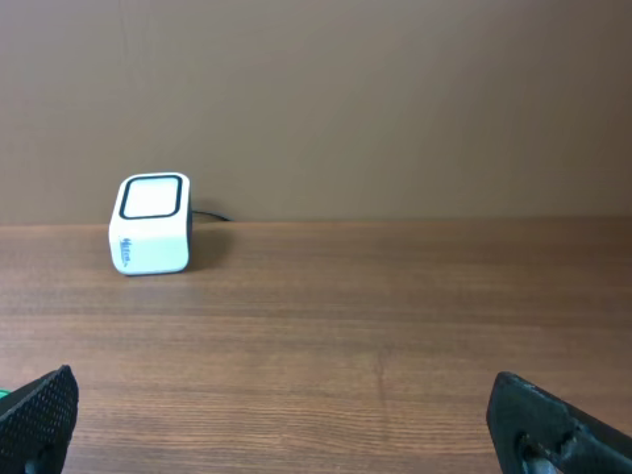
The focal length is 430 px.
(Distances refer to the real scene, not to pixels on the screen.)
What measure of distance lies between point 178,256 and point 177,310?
79mm

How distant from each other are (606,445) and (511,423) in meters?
0.024

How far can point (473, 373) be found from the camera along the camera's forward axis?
36.1 cm

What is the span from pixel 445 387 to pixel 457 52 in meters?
0.407

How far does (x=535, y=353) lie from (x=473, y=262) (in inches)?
6.29

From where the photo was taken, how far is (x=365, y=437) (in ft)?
0.987

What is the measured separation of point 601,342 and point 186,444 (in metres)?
0.363

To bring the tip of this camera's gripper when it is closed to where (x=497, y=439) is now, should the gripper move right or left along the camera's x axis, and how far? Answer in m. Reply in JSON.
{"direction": "right", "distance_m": 0.046}

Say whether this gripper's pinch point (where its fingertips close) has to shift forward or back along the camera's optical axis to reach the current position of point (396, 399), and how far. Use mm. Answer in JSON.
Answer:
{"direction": "forward", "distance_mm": 239}

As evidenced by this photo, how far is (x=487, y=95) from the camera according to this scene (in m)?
0.567

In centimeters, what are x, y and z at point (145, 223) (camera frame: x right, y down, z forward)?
(-19.7, -1.6, 47.9)

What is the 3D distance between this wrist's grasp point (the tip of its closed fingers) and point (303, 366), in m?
0.279

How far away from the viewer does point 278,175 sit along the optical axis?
0.608 metres

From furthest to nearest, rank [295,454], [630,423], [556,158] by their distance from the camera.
1. [556,158]
2. [630,423]
3. [295,454]

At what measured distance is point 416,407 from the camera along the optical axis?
326 millimetres

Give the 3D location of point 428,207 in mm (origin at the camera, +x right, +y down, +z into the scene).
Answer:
(162, -43, 635)

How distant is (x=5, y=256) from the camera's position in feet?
1.751

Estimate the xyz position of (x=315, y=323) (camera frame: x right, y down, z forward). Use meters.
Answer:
(-0.001, 0.084, 0.416)

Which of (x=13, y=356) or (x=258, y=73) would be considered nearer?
(x=13, y=356)

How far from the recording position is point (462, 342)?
395 mm

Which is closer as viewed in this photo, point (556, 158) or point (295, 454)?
point (295, 454)

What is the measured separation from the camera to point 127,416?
31.0 cm

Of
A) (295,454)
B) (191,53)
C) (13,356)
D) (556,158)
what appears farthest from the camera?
(556,158)

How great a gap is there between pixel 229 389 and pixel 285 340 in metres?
0.073

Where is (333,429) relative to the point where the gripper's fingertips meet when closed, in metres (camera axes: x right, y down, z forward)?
(0.020, 0.103, 0.212)

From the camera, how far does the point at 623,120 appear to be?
587 mm

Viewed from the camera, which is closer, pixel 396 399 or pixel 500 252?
pixel 396 399
